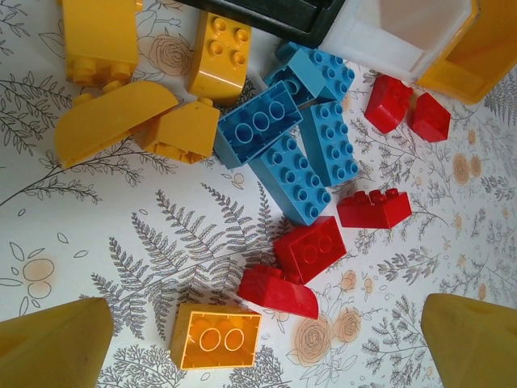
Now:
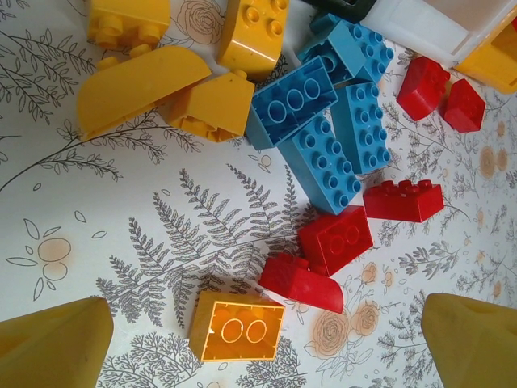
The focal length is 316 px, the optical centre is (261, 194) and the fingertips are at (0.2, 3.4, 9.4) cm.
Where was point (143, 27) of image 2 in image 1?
[114, 66]
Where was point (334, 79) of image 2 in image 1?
[298, 100]
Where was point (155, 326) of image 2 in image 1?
[137, 338]
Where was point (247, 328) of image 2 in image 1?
[225, 337]
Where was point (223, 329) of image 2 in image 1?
[201, 338]
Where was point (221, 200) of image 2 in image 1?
[197, 217]
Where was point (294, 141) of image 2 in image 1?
[262, 158]
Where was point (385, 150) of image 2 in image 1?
[353, 163]
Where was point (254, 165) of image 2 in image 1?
[227, 183]
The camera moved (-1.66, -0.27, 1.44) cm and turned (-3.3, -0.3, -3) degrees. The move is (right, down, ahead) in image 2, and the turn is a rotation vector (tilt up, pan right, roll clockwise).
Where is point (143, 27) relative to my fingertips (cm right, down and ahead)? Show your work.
Same point in image 1: (114, 66)
Lens distortion: small
With the camera's turn undone = (114, 66) rotated by (3.3, 0.3, 3) degrees = (120, 37)
Disparity in x = 120 - 143 = -23 px
Pixels from centre = 120 - 261 = -141 px
Depth = (focal length * move right - pixels from centre * move ahead) / disparity = (316 * (-1.66) - (-141) * 1.44) / (-23) = (-524.56 - (-203.04)) / (-23) = -321.52 / (-23) = 14.0 cm
Right of the camera = (x - centre x) * depth / focal length = (143 - 261) * 14.0 / 316 = -5.2 cm
Down from the camera = (y - centre y) * depth / focal length = (27 - 194) * 14.0 / 316 = -7.4 cm
Offset = (right, down, depth) - fingertips = (-5.2, -7.4, 14.0) - (0.2, 3.4, 9.4) = (-5.4, -10.8, 4.6) cm
If I closed now, would that point be between the fingertips? no
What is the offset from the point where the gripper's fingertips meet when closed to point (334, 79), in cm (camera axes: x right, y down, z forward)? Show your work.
Same point in image 1: (298, 100)
Lens distortion: small
With the camera's turn undone = (298, 100) rotated by (3.3, 0.3, 3) degrees = (306, 82)
Disparity in x = 306 - 334 = -28 px
Pixels from centre = 306 - 261 = 45 px
Depth = (focal length * move right - pixels from centre * move ahead) / disparity = (316 * (-1.66) - 45 * 1.44) / (-28) = (-524.56 - 64.8) / (-28) = -589.36 / (-28) = 21.0 cm
Right of the camera = (x - centre x) * depth / focal length = (334 - 261) * 21.0 / 316 = 4.9 cm
Down from the camera = (y - centre y) * depth / focal length = (79 - 194) * 21.0 / 316 = -7.6 cm
Offset = (right, down, depth) - fingertips = (4.9, -7.6, 21.0) - (0.2, 3.4, 9.4) = (4.7, -11.0, 11.6) cm
If I closed now, would that point be between the fingertips? no
